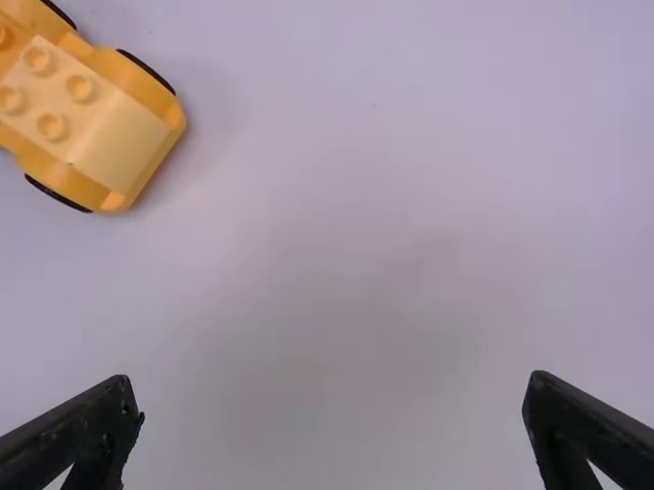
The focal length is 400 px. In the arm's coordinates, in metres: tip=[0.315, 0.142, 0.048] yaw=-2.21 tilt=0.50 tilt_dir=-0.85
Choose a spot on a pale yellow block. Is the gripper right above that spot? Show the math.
Pale yellow block: at (64, 107)
Where the gripper would land: (310, 335)
Offset right in the image ≈ -0.084 m
Offset up in the image ≈ 0.086 m
Image right, in the arm's axes = (cos(yaw), sin(yaw)) = (cos(-2.21), sin(-2.21)) = (-0.597, -0.803)
Image up, in the arm's axes = (-sin(yaw), cos(yaw)) = (0.803, -0.597)
Move = offset right × image right + offset up × image up = -0.084 × (-0.597, -0.803) + 0.086 × (0.803, -0.597) = (0.119, 0.016) m
New position = tip + move = (0.315, 0.142) + (0.119, 0.016) = (0.434, 0.158) m
Length of the move = √(0.119² + 0.016²) = 0.120 m
Lined up (within 0.02 m)? 0.120 ≥ 0.02, so no
